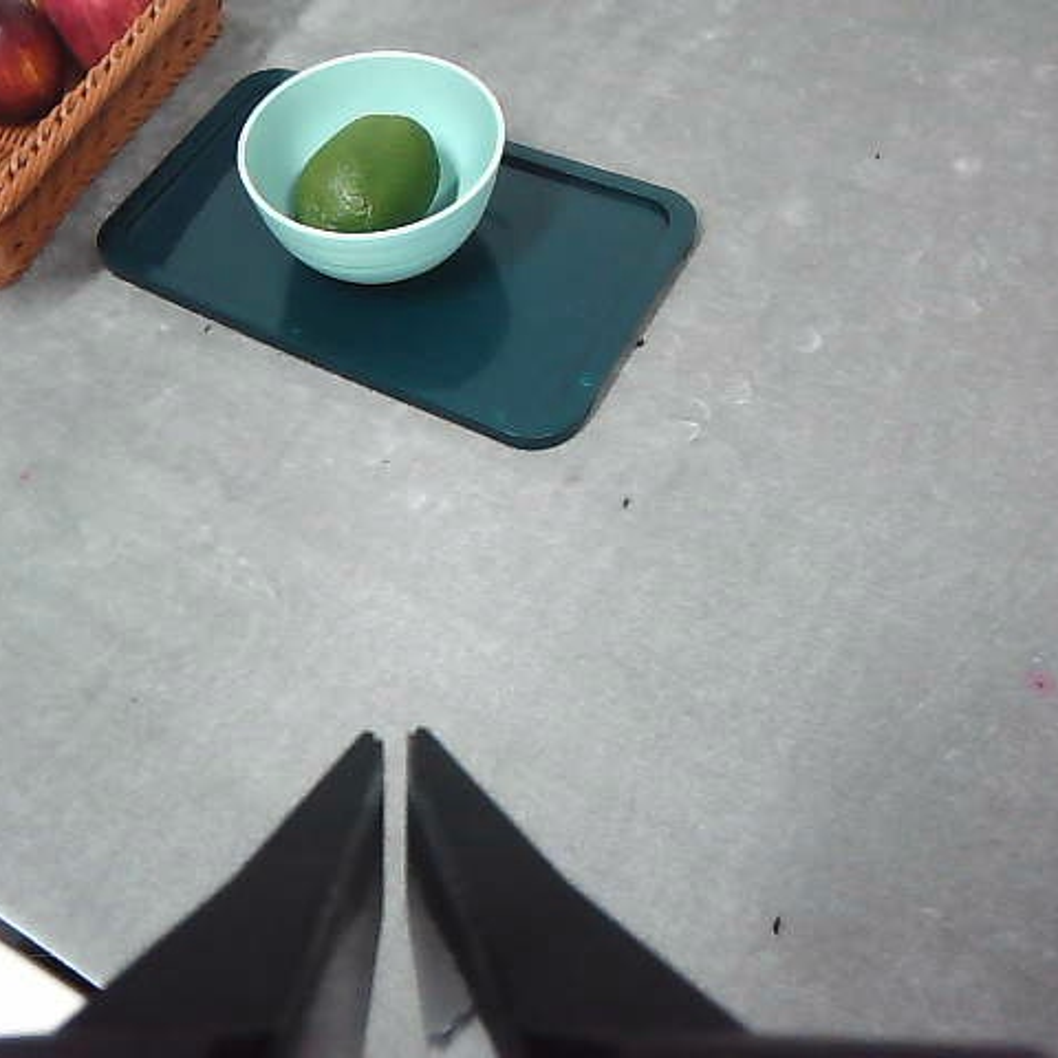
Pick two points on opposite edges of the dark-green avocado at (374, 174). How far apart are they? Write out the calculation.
Real size ~ 6.3 cm
Edges: (303, 174), (439, 174)
Apparent size = 439 - 303 = 136 px
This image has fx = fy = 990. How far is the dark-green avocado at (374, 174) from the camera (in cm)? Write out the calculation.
Depth = focal length * real size / apparent size = 990 * 6.3 / 136 = 45.9 cm
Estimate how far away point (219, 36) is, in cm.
58.9
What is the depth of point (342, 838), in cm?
9.3
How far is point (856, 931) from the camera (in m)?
0.323
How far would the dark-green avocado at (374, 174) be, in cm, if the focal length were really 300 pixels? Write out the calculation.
Depth = focal length * real size / apparent size = 300 * 6.3 / 136 = 13.9 cm
